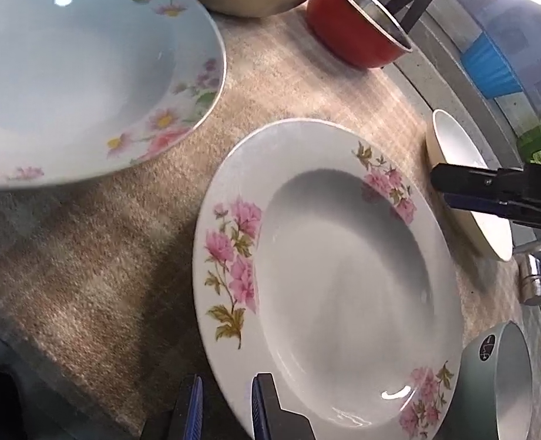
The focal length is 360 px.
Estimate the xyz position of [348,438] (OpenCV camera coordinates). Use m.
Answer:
(0.041, 0.103, 0.149)

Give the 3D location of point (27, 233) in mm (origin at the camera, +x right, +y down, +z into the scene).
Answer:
(-99, 1, 125)

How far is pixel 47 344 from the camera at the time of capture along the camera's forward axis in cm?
11.3

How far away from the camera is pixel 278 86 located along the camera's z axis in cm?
25.2

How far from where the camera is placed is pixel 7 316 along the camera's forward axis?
0.110 m

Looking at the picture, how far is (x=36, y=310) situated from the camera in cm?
11.6

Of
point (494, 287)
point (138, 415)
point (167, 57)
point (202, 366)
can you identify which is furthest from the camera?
point (494, 287)

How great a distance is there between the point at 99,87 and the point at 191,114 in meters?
0.058

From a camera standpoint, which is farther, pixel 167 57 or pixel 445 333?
pixel 445 333

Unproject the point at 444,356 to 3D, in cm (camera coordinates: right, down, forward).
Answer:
(12.1, 8.5, 21.2)

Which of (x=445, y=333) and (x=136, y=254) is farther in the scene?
(x=445, y=333)

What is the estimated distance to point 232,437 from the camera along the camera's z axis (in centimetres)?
14.1

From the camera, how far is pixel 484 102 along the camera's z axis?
1.591ft

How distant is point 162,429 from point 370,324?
15.2 centimetres

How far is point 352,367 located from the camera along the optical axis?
0.183 metres

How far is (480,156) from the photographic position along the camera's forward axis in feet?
1.365

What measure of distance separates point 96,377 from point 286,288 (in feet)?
0.322

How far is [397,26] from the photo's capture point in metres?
0.340

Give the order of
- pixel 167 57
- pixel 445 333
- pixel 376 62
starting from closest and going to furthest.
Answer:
pixel 167 57 → pixel 445 333 → pixel 376 62

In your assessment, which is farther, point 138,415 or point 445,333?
point 445,333

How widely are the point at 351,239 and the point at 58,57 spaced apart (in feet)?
0.665

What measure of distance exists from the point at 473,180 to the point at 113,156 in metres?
0.189
